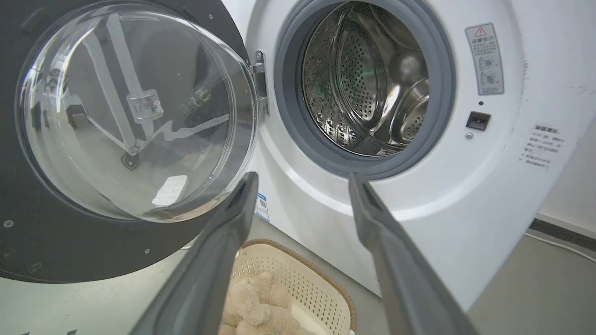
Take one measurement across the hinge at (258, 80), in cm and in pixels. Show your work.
Physical span ≈ 12.9 cm
Endpoints: (256, 51), (261, 111)
Span in pixels = √((261 − 256)² + (111 − 51)²) = 60 px
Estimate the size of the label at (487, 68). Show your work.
Physical span ≈ 8.0 cm
Endpoints: (479, 25), (493, 94)
Span in pixels = √((493 − 479)² + (94 − 25)²) = 70 px
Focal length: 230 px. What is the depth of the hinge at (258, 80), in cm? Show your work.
Depth = focal length × physical span / span in pixels = 230 × 12.9 / 60 = 49.5 cm
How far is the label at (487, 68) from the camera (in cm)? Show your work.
Depth = focal length × physical span / span in pixels = 230 × 8.0 / 70 = 26.3 cm
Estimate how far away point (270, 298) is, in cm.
49.7
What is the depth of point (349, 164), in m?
0.47
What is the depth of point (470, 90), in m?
0.28
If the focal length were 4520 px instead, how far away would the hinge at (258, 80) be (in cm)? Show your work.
Depth = focal length × physical span / span in pixels = 4520 × 12.9 / 60 = 971.8 cm
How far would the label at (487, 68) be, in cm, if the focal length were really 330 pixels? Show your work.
Depth = focal length × physical span / span in pixels = 330 × 8.0 / 70 = 37.7 cm
